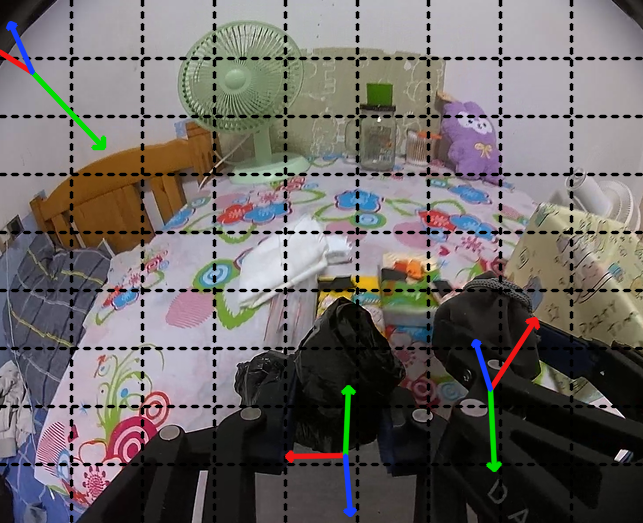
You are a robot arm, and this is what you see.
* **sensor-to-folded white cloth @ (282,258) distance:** 0.229 m.
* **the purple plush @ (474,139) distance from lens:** 0.476 m.
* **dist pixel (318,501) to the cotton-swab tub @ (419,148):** 0.625 m.
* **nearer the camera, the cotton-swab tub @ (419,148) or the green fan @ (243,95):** The green fan.
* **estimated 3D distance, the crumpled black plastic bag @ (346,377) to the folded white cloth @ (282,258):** 0.161 m.
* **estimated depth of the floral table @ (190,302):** 0.245 m.
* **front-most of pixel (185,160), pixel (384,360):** Pixel (384,360).
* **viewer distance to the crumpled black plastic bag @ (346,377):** 0.078 m.
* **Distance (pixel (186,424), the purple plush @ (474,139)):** 0.654 m.
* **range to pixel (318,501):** 0.106 m.
